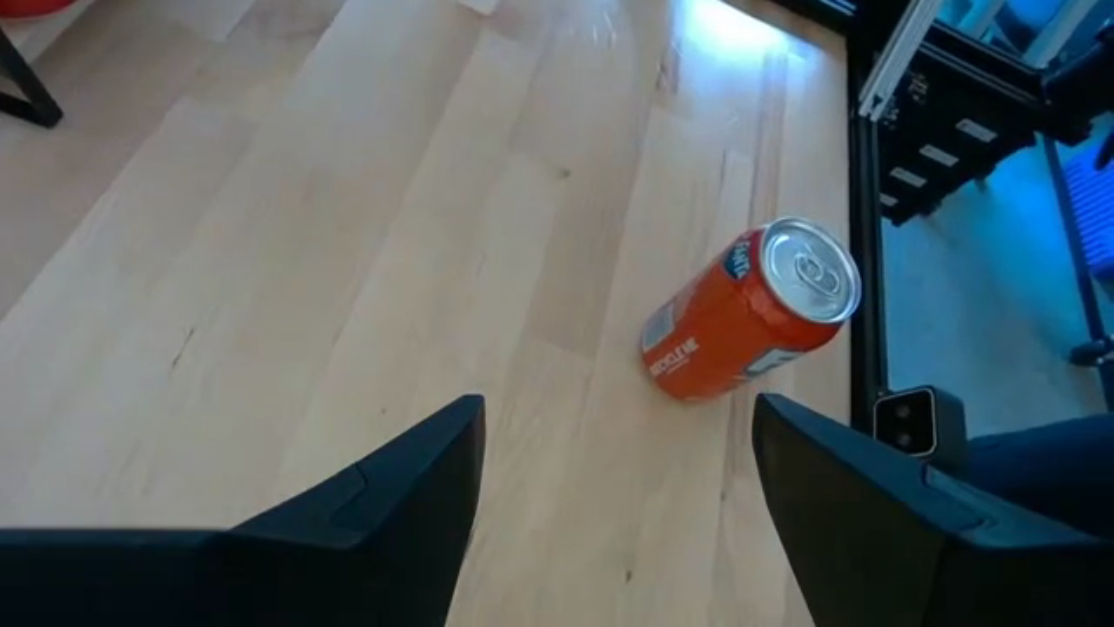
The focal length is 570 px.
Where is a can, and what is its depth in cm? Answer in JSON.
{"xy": [768, 303], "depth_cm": 25.1}
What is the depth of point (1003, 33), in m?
1.542
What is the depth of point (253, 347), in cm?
28.8
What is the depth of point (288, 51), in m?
0.364
